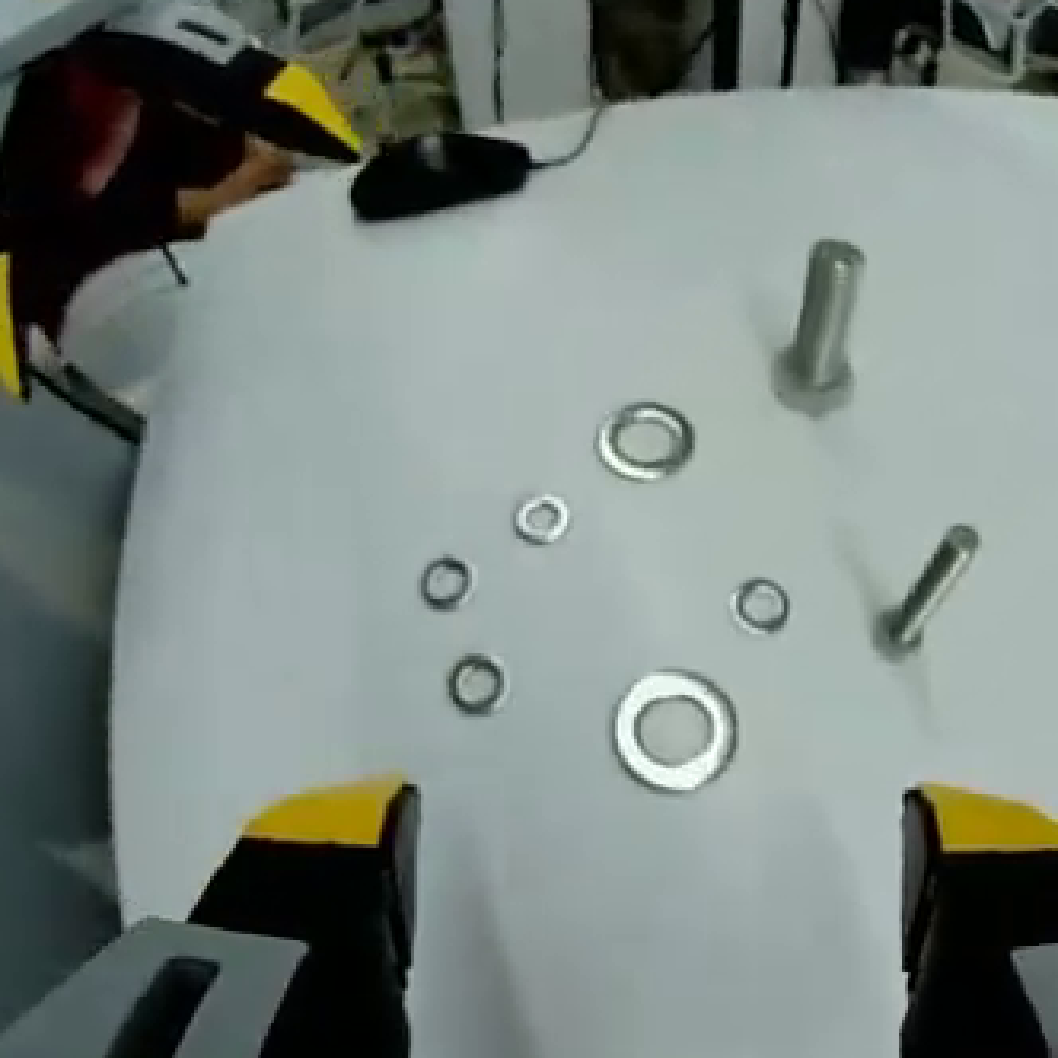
Seen from the camera, the large washer lies at a depth of 0.184 m.
The span of the large washer from edge to edge is 0.034 m.
